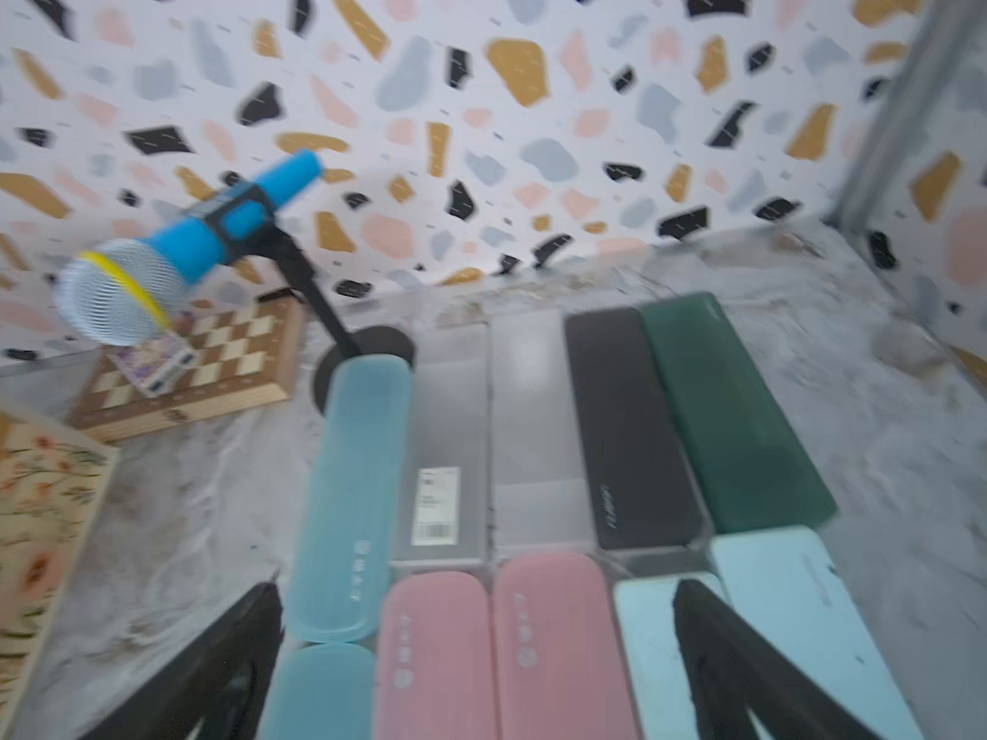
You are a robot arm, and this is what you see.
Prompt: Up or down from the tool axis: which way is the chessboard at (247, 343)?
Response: down

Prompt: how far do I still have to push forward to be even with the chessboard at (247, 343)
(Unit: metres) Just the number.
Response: 0.355

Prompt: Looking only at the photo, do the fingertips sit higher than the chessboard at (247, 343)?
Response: no

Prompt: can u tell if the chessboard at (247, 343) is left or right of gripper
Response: left

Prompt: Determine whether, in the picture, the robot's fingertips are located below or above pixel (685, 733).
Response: above

